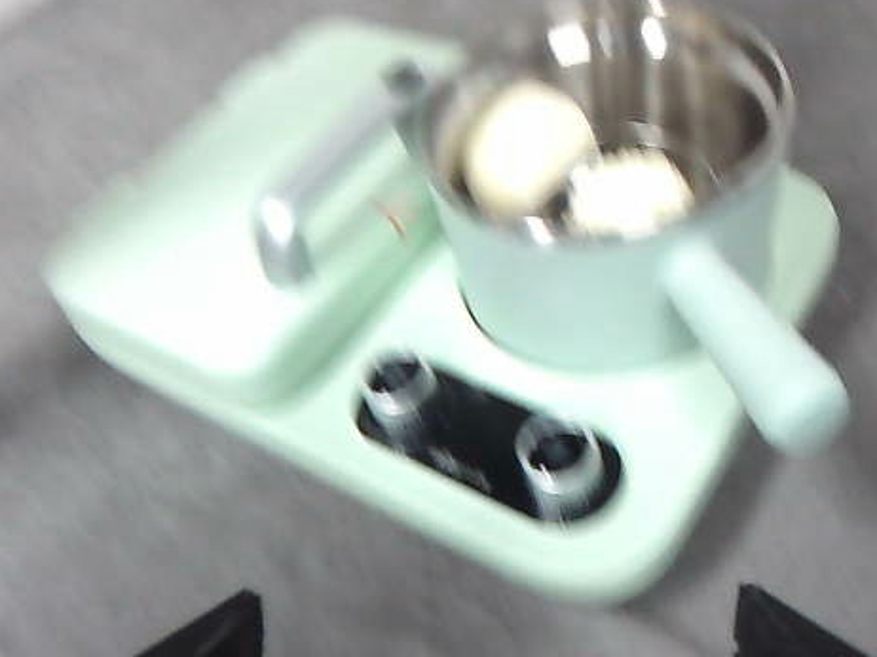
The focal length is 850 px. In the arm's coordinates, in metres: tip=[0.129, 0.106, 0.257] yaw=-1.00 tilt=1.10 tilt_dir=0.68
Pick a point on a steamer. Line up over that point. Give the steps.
Steamer: at (595, 283)
Where the gripper would land: below the image
Gap right in the image ≈ 0.013 m
Gap up in the image ≈ 0.205 m
Image right, in the arm's axes = (cos(yaw), sin(yaw)) = (cos(-1.00), sin(-1.00)) = (0.540, -0.841)
Image up, in the arm's axes = (-sin(yaw), cos(yaw)) = (0.841, 0.540)
Move = gap right × image right + gap up × image up = 0.013 × (0.540, -0.841) + 0.205 × (0.841, 0.540) = (0.179, 0.100) m
New position = tip + move = (0.129, 0.106) + (0.179, 0.100) = (0.308, 0.206) m
Distance to move = √(0.179² + 0.100²) = 0.205 m
Lined up before moving (within 0.02 m)? 0.205 ≥ 0.02, so no
